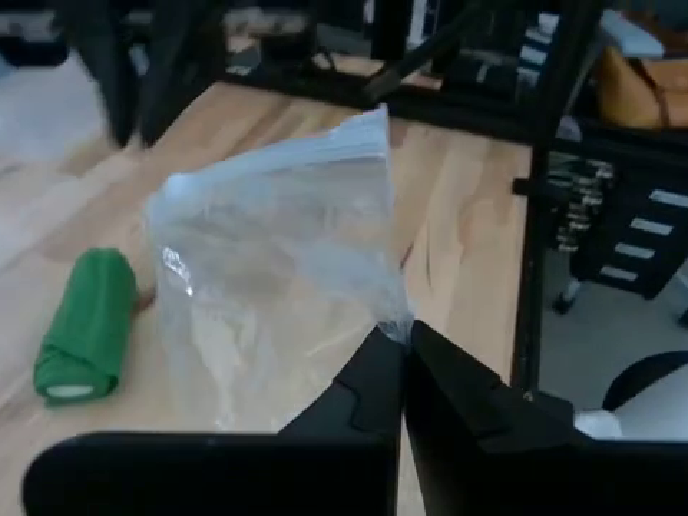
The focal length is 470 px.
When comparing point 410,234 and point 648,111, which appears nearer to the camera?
point 410,234

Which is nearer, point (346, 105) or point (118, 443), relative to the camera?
point (118, 443)

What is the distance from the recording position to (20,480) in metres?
0.262

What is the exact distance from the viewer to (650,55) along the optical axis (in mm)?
1002

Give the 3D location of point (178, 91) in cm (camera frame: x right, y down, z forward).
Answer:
(-8.7, -8.8, 24.3)

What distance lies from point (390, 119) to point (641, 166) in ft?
1.029

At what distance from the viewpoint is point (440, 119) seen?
2.017ft

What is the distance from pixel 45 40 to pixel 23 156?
0.301 meters

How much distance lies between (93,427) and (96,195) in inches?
10.15

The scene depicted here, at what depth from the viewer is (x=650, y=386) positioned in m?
0.503

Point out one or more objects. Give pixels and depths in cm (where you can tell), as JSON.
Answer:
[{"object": "bag", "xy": [275, 258]}, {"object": "bandage", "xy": [85, 323], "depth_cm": 30.2}]

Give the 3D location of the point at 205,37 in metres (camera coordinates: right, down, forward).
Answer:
(-0.073, -0.116, 0.244)

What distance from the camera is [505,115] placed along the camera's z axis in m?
0.609

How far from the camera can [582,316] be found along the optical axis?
140.8 centimetres

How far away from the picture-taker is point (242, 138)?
0.562 m

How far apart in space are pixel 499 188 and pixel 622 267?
0.264 metres

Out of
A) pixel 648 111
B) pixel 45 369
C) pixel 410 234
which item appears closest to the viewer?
pixel 45 369

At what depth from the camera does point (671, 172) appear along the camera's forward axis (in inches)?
21.47
